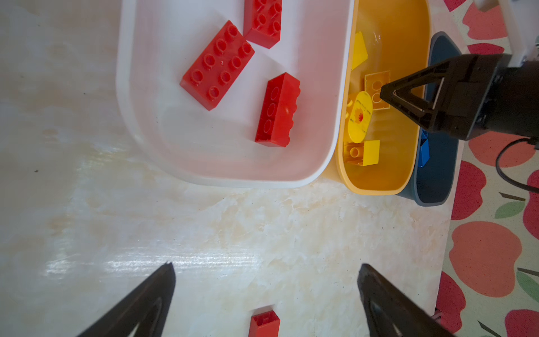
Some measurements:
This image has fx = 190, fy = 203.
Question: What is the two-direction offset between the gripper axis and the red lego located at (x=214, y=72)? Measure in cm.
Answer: The gripper should go 4.1 cm left and 8.2 cm up.

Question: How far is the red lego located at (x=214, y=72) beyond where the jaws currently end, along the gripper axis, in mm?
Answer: 113 mm along the approach axis.

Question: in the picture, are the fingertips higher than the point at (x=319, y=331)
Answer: Yes.

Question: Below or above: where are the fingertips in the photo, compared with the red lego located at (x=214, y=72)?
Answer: In the photo, the fingertips are below the red lego located at (x=214, y=72).

